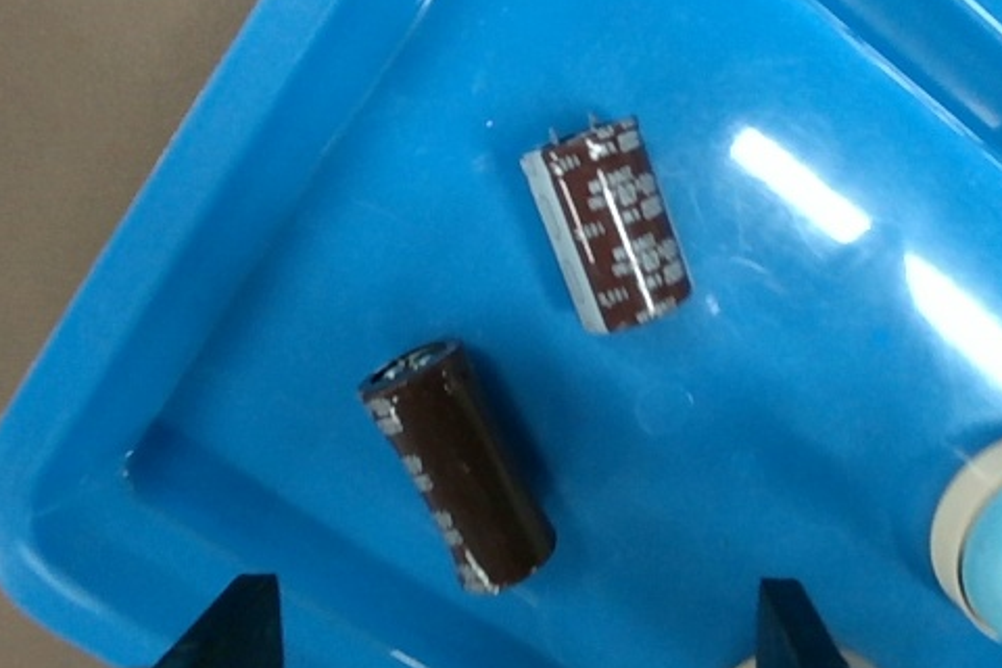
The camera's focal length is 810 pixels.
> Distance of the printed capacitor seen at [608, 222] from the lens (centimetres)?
Around 18.6 centimetres
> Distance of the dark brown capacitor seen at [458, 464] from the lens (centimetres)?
Around 19.6 centimetres
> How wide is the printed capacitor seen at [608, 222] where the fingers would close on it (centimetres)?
Around 2.9 centimetres
